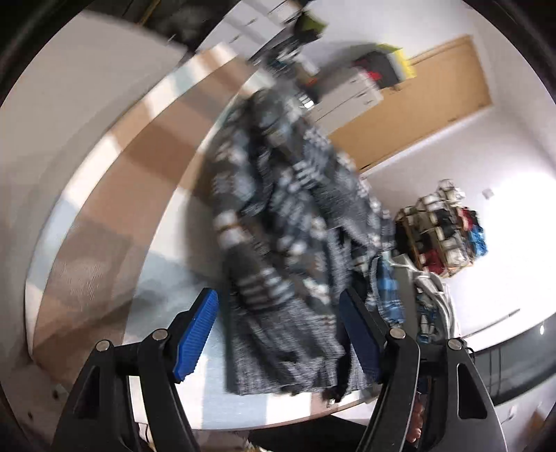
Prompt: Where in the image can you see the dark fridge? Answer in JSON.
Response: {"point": null}

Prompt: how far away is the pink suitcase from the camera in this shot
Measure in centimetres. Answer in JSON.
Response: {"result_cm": null}

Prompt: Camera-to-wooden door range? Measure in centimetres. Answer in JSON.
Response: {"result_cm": 139}

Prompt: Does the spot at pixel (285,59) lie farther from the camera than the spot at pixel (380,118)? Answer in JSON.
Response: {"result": false}

